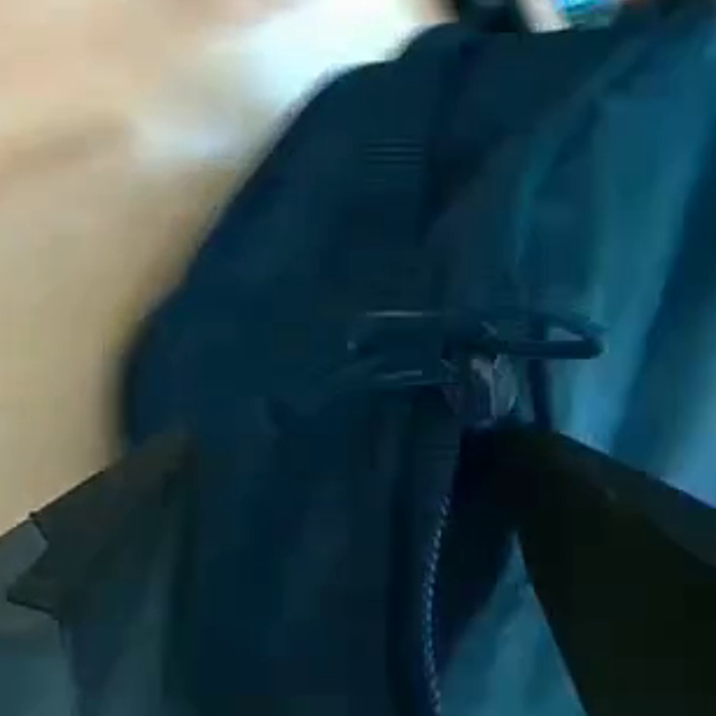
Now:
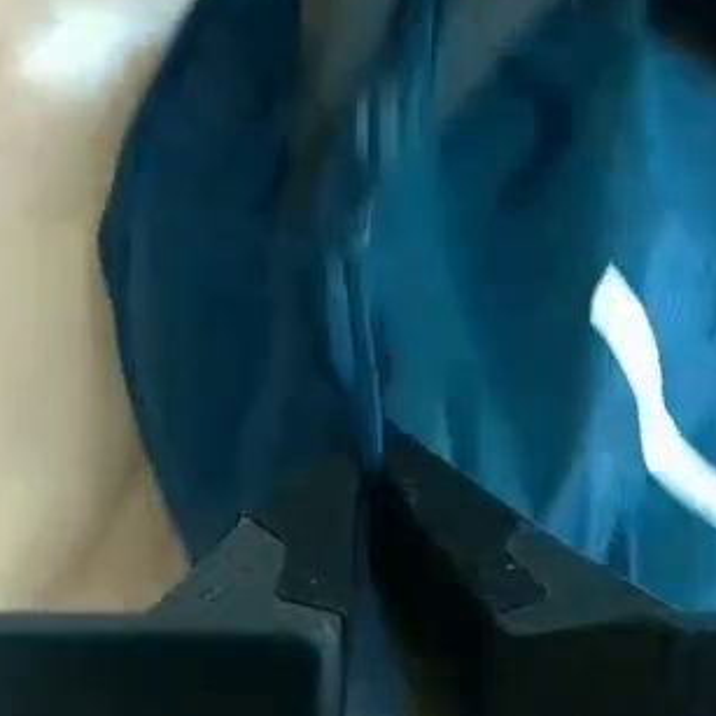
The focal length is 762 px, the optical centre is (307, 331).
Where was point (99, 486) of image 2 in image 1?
hidden
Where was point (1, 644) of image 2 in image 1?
on the gripper
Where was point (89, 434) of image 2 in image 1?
hidden
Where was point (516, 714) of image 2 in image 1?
on the gripper
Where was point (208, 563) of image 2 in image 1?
on the gripper
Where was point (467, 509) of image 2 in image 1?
on the gripper
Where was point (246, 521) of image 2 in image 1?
on the gripper
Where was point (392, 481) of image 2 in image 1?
on the gripper
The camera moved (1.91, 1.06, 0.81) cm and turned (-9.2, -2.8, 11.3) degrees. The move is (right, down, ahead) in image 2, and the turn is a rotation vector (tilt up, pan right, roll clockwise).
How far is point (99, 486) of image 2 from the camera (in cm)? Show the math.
In image 1: hidden, so can't triangulate
Estimated depth: about 17.8 cm
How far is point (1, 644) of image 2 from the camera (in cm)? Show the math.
In image 1: it moves with the camera, so can't triangulate
Estimated depth: about 3.4 cm
